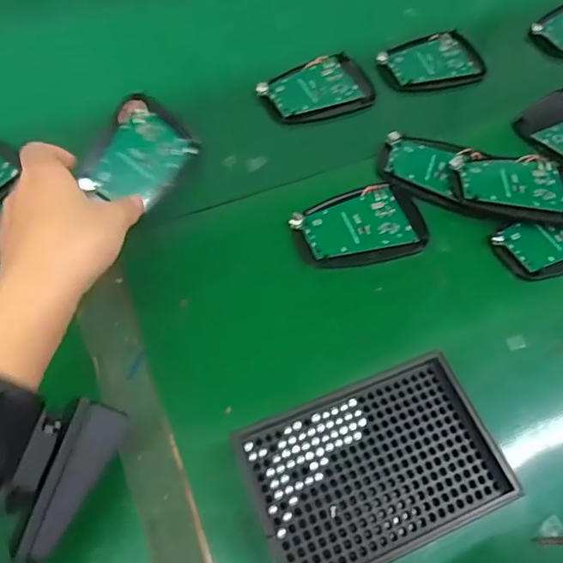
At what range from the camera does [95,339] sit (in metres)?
0.33

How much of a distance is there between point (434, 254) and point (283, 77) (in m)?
0.21

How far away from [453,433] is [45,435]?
0.22 meters

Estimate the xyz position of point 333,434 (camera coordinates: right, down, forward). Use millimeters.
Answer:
(30, 88, 298)

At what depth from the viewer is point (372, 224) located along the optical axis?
0.38 metres

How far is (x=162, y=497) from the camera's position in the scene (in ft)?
0.95

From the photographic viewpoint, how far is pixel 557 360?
1.127 feet

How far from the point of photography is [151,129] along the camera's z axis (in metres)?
0.38

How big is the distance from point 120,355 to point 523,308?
27.2 centimetres

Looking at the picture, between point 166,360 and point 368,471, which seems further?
point 166,360

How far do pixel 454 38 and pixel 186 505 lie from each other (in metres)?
0.46

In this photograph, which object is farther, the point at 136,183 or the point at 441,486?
the point at 136,183

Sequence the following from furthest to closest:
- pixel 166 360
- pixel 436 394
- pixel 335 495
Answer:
1. pixel 166 360
2. pixel 436 394
3. pixel 335 495

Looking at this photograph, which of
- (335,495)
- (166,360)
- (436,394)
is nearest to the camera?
(335,495)

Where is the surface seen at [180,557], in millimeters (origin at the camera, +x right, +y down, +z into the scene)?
(-53, 146, 274)

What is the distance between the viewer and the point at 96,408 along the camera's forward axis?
0.24 metres

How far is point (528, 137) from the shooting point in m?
0.43

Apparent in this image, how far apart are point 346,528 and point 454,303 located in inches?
6.74

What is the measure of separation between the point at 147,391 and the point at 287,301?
0.394ft

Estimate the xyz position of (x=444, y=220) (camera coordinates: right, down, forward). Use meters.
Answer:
(0.122, -0.046, 0.387)

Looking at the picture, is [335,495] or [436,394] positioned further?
[436,394]

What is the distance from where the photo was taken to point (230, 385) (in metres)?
0.36

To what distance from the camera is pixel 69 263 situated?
0.24m
